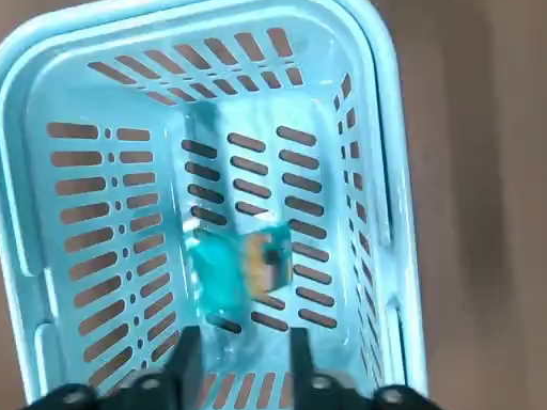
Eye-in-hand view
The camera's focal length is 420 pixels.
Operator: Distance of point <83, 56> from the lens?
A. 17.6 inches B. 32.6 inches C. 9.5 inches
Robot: C
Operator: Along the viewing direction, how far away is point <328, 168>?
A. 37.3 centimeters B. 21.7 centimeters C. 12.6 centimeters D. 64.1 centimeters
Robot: A
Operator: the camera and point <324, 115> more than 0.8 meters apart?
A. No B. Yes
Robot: A
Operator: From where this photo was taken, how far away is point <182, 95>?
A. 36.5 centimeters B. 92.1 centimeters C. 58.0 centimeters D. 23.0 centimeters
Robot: A
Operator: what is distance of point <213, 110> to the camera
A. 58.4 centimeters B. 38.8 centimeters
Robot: B
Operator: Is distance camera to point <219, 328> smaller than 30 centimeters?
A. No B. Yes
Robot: A
